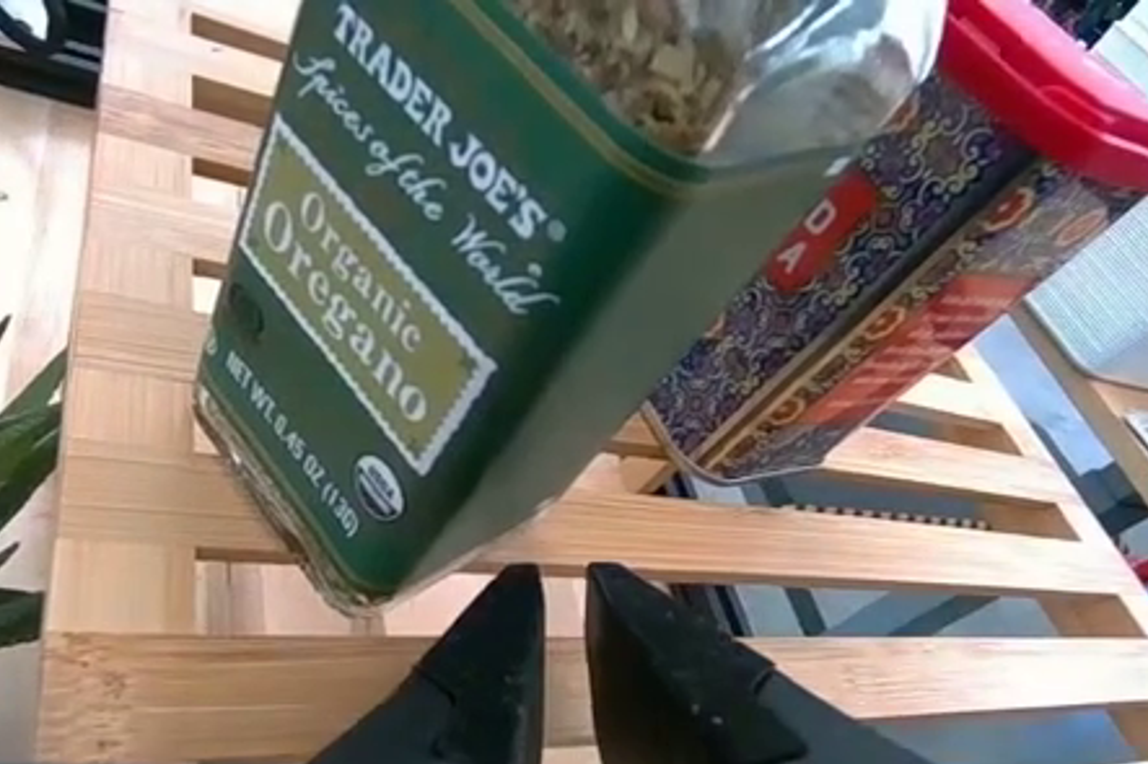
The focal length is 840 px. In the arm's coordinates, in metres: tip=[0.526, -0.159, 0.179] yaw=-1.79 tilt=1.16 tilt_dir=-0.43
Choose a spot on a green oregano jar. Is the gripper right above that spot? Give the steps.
Green oregano jar: at (483, 286)
Going straight down, the gripper lands at: (512, 652)
Offset right in the image ≈ -0.031 m
Offset up in the image ≈ -0.002 m
Image right, in the arm's axes = (cos(yaw), sin(yaw)) = (cos(-1.79), sin(-1.79)) = (-0.217, -0.976)
Image up, in the arm's axes = (-sin(yaw), cos(yaw)) = (0.976, -0.217)
Move = offset right · image right + offset up · image up = -0.031 · (-0.217, -0.976) + (-0.002) · (0.976, -0.217) = (0.005, 0.031) m
Target = tip + move = (0.526, -0.159) + (0.005, 0.031) = (0.531, -0.128) m
Length of the move = √(0.005² + 0.031²) = 0.031 m
Lined up (within 0.02 m)? 0.031 ≥ 0.02, so no
